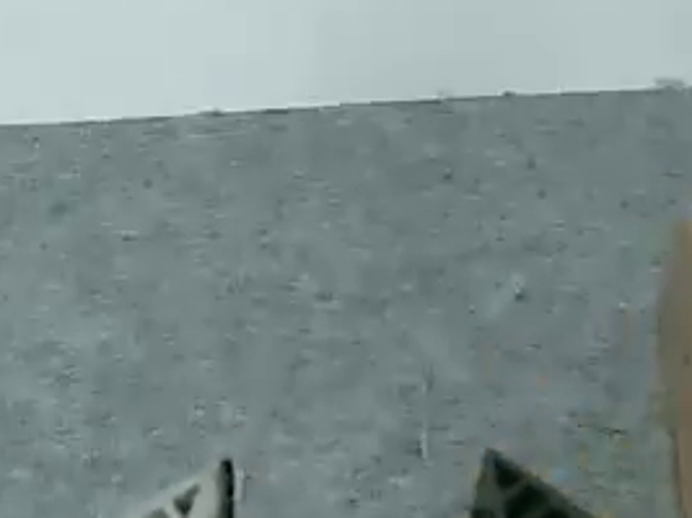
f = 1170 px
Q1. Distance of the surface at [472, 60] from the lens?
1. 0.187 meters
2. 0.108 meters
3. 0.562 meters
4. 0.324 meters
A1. 3. 0.562 meters

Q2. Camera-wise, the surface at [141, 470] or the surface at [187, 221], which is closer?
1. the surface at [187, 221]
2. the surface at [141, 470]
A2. 2. the surface at [141, 470]

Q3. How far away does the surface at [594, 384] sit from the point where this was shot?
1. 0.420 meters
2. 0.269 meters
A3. 1. 0.420 meters

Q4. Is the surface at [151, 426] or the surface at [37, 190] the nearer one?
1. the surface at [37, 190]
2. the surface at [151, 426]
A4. 2. the surface at [151, 426]

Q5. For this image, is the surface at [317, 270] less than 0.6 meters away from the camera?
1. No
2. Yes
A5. 2. Yes

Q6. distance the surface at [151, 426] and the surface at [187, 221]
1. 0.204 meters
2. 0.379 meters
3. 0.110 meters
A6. 3. 0.110 meters

